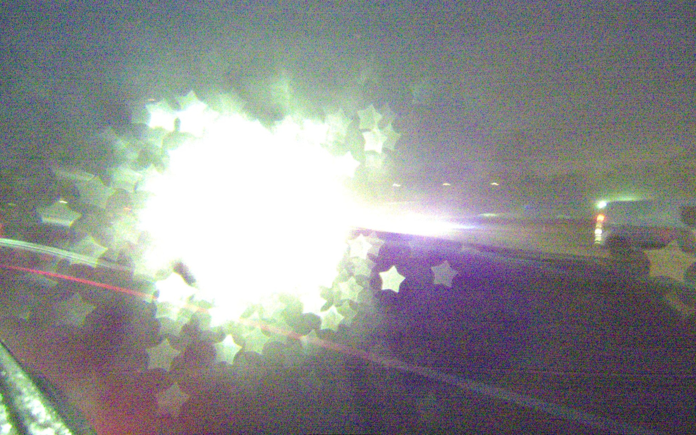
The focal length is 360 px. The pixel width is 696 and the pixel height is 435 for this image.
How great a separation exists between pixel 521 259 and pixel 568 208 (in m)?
6.49

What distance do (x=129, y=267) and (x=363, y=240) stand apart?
9203mm

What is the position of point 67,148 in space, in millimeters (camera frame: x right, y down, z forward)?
(-34725, -8310, 45671)

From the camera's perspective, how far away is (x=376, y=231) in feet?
48.2

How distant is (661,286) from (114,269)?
37.8 feet

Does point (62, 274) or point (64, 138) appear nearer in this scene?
point (62, 274)

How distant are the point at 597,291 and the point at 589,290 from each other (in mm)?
180

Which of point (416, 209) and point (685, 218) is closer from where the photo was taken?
point (685, 218)

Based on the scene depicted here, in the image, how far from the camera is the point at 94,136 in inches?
1862

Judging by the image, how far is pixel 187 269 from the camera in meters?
9.89

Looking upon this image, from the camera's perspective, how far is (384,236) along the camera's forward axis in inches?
550

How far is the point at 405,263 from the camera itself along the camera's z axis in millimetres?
9463

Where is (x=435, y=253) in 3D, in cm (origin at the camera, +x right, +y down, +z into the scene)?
(280, 110, 1093)

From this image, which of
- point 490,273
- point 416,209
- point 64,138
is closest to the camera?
point 490,273

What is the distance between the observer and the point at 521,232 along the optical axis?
28.6 metres

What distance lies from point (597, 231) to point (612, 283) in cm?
662

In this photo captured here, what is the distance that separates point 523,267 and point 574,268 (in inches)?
64.4

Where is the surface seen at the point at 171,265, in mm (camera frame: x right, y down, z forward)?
(-4933, 1390, 10406)

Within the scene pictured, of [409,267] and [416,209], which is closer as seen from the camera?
[409,267]

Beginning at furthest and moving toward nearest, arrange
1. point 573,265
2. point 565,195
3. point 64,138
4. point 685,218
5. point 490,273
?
point 64,138 > point 565,195 > point 685,218 > point 490,273 > point 573,265

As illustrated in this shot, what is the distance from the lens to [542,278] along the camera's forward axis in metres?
7.50

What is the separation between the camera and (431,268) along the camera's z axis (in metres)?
8.50

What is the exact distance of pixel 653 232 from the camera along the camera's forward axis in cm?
1036
